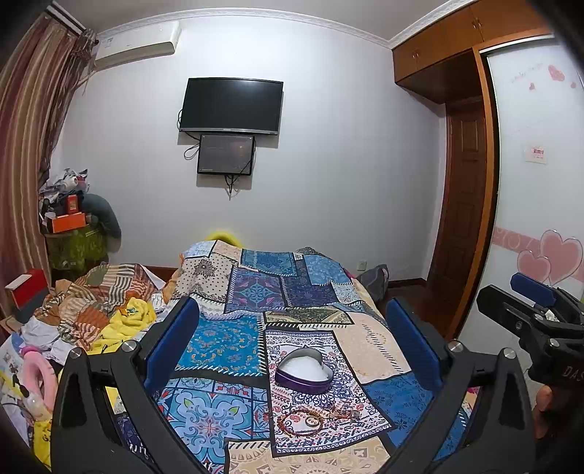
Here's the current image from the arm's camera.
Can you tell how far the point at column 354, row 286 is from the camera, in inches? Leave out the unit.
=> 36.8
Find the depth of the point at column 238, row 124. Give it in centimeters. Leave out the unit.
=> 141.5
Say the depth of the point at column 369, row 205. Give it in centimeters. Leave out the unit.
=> 185.5
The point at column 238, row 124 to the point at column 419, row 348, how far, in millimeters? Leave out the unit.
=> 1634
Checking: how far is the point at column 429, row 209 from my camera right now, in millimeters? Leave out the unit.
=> 2015
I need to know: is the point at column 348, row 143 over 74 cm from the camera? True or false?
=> true
